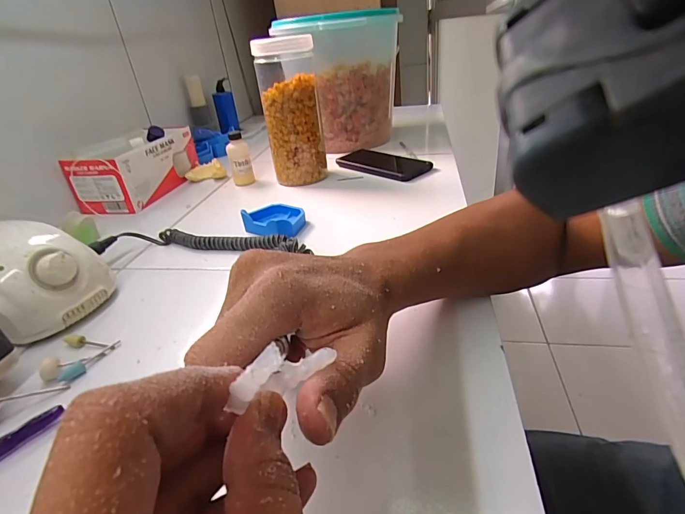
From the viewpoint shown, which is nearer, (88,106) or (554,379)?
(88,106)

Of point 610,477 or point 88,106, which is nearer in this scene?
point 610,477

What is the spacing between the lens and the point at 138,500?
0.08 meters

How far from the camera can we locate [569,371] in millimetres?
1324

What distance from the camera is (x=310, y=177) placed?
631 millimetres

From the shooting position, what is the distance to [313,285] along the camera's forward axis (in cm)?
19.4

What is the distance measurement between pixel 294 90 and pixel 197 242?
0.26 meters

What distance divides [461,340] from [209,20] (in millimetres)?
1060

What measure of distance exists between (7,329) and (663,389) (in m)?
1.68

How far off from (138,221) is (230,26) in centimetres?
72.3

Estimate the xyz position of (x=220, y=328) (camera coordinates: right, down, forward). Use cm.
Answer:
(-5.6, 3.3, 17.8)

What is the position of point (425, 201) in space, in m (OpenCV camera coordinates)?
(0.121, -0.081, 0.567)

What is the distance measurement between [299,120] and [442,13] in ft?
5.04

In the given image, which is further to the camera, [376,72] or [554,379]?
[554,379]

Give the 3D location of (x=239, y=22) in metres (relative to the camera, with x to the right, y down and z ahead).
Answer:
(-0.279, -0.634, 1.050)

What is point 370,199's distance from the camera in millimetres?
585

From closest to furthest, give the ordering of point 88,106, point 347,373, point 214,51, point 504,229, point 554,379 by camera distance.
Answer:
point 347,373
point 504,229
point 88,106
point 214,51
point 554,379

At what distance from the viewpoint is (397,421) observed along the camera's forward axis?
0.24 meters

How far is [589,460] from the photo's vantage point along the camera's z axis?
432 mm

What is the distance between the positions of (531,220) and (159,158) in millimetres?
576

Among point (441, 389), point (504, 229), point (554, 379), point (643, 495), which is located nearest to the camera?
point (441, 389)

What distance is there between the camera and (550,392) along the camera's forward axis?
130.5cm

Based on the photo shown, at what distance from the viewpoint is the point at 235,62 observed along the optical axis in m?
1.15
